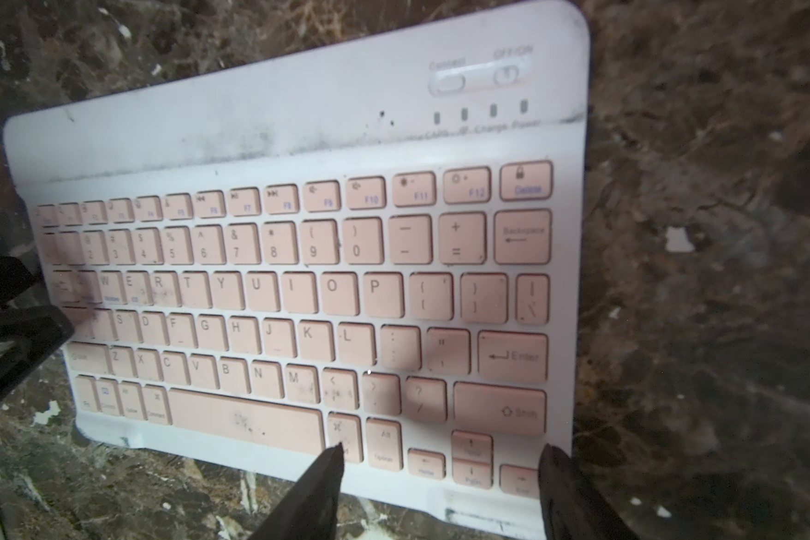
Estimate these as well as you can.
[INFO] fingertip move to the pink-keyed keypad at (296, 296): 5.3 centimeters left, 3.3 centimeters up, 3.7 centimeters forward
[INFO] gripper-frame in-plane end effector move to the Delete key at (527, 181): 2.4 centimeters right, 7.3 centimeters up
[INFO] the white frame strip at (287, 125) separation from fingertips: 11.4 centimeters
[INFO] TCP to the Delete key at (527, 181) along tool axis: 2.8 centimeters
